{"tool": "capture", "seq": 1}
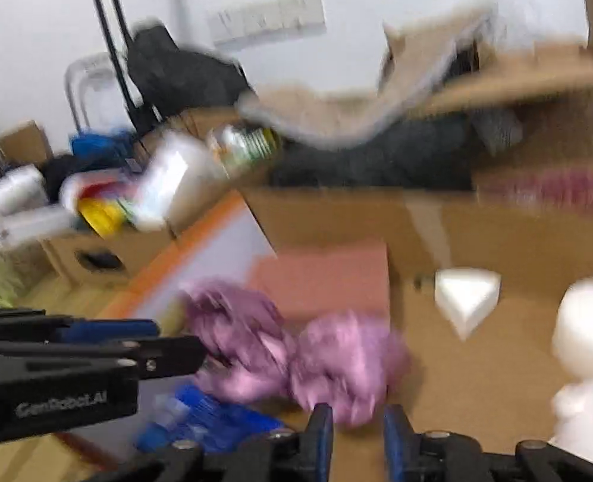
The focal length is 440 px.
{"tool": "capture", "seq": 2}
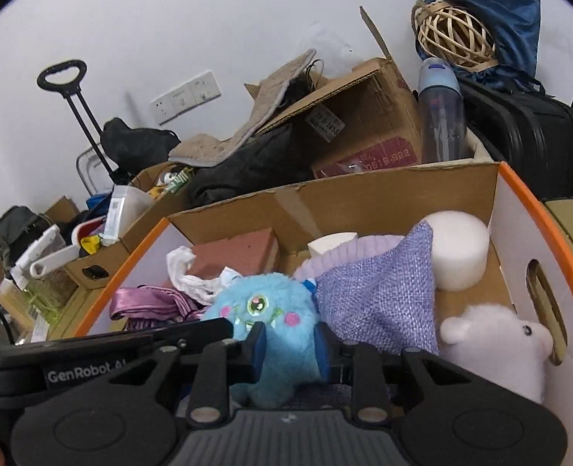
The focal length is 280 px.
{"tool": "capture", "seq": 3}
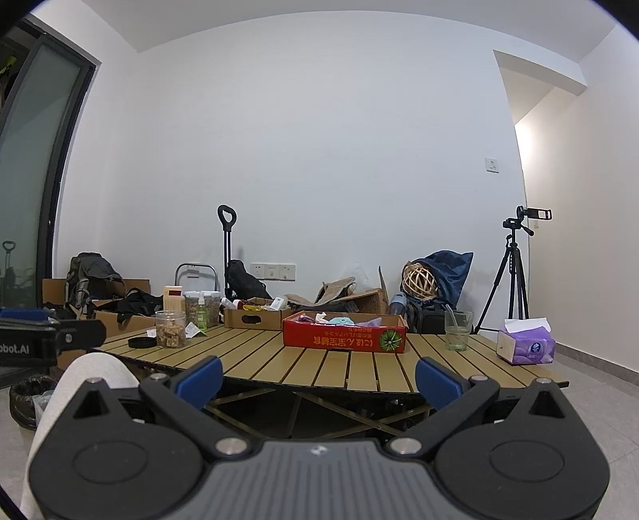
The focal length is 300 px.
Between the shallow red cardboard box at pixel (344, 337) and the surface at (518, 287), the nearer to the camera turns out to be the shallow red cardboard box at pixel (344, 337).
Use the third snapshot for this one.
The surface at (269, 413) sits 66.4 cm from the camera.
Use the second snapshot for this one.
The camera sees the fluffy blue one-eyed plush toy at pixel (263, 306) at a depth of 15.7 cm.
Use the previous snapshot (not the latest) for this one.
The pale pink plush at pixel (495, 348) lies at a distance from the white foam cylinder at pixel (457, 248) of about 8.5 cm.
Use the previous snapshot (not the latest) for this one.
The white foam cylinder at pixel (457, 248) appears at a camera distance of 16.7 cm.
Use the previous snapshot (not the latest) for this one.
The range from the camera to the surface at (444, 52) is 47.2 cm.
